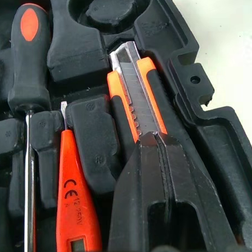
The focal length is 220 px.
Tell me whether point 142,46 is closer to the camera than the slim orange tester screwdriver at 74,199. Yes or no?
no
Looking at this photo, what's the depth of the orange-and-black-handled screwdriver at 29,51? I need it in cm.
The depth is 13.6 cm.
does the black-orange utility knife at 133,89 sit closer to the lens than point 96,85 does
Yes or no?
yes
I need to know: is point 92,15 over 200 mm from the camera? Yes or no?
no
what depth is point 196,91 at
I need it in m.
Point 196,91 sits about 0.103 m away.
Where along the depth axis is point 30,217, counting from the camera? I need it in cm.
It's about 9.7 cm away.
